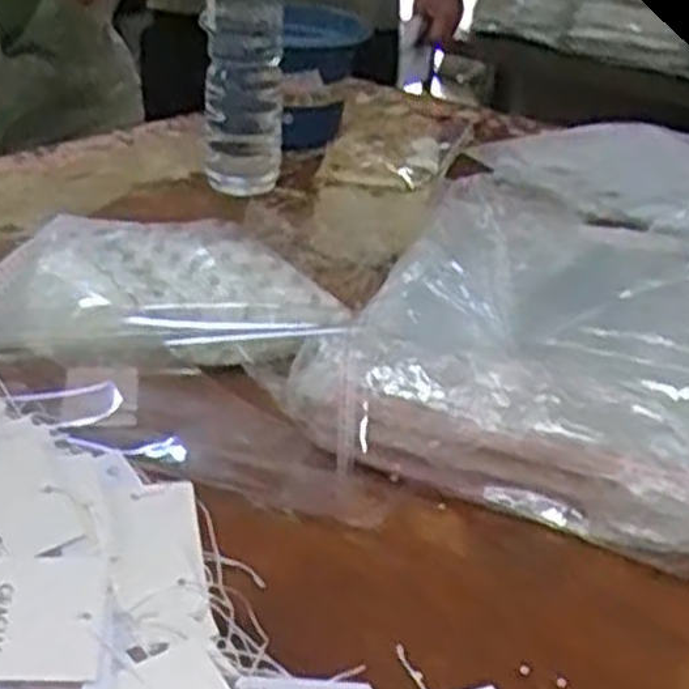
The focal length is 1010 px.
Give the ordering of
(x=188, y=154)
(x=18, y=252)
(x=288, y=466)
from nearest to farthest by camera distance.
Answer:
(x=288, y=466)
(x=18, y=252)
(x=188, y=154)

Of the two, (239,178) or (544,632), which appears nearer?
(544,632)

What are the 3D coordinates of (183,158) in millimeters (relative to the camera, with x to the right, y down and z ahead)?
(-196, -225, 1231)

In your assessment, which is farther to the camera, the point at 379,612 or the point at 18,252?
the point at 18,252

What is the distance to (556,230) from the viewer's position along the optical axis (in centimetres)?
85.1

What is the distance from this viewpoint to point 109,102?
2.740 metres

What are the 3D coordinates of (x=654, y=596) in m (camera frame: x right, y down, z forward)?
(0.168, 0.137, 0.546)

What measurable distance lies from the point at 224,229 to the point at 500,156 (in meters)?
0.434

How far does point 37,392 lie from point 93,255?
0.155m

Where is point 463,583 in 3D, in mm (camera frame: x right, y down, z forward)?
(66, 132, 551)

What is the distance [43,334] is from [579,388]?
372 mm

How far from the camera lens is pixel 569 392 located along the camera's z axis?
609 millimetres

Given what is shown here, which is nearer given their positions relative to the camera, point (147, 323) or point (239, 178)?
point (147, 323)

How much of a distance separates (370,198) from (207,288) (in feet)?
0.653

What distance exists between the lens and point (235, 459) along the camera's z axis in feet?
2.119

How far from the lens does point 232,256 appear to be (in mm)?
787

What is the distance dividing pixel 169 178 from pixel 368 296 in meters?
0.372

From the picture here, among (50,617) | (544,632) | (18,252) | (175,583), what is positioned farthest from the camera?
(18,252)

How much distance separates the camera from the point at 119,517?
484mm

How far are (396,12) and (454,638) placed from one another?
51.40 inches

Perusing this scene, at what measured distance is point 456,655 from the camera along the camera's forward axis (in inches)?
19.61

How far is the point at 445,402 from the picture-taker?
598 millimetres

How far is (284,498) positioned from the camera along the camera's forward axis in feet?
2.002
